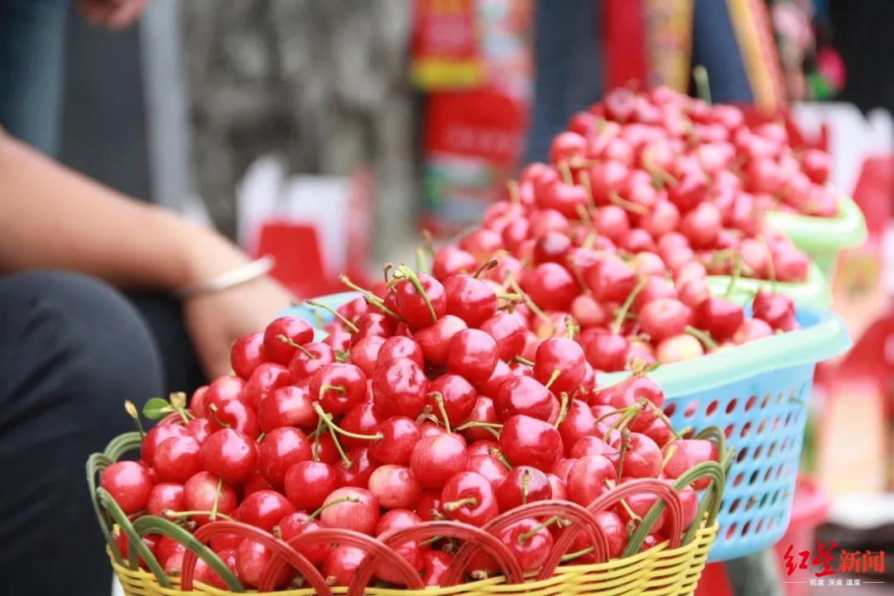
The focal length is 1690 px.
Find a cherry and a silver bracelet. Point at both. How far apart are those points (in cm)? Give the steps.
Cherry: pixel (530, 442), depth ≈ 62.8 cm
Silver bracelet: pixel (232, 278), depth ≈ 92.7 cm
Offset in the image plane ≈ 16.3 cm
Depth offset = 92.7 - 62.8 = 29.9 cm
Straight-line distance = √(offset in the image plane² + depth offset²) = √(16.3² + 29.9²) = 34.1 cm
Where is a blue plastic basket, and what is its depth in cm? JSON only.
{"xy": [746, 417], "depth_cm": 75.3}
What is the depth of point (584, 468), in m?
0.631
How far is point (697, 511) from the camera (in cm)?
64.8
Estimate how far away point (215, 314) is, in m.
0.930
